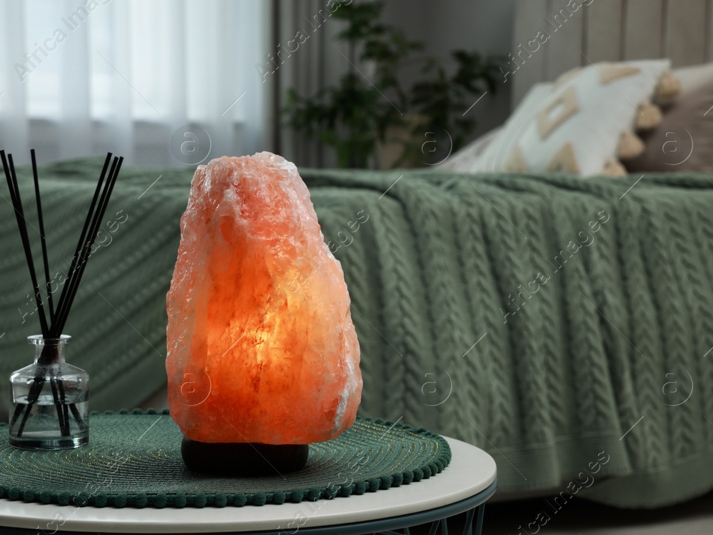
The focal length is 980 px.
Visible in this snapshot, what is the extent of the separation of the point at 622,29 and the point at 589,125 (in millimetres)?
981

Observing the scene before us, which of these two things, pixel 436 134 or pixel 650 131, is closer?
pixel 650 131

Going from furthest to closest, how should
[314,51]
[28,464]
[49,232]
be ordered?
[314,51] > [49,232] > [28,464]

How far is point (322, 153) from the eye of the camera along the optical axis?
442 centimetres

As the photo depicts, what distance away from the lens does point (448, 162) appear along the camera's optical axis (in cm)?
330

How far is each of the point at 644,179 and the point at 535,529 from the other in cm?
80

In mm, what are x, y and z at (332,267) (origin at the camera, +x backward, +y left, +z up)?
(-755, 18, 0)

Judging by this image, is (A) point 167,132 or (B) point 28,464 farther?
(A) point 167,132

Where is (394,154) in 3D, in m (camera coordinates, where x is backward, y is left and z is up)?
(-3.94, -0.15, 0.45)

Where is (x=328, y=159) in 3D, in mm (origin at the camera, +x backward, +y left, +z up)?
(-4424, 127, 488)

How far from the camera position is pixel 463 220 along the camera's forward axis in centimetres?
171

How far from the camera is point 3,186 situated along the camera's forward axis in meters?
2.35

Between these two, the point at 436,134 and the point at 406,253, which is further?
the point at 436,134

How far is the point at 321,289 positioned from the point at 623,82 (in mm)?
2119

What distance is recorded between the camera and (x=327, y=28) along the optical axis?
4352 millimetres

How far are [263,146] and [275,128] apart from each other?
0.36 feet

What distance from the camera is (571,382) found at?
173 centimetres

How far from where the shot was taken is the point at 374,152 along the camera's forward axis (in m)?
4.07

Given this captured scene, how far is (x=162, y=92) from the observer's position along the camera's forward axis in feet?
12.9

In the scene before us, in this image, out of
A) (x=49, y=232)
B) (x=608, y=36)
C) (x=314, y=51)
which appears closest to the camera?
(x=49, y=232)

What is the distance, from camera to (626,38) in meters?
3.37

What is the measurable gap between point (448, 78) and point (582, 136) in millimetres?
1886

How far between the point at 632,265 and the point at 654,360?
0.18 metres
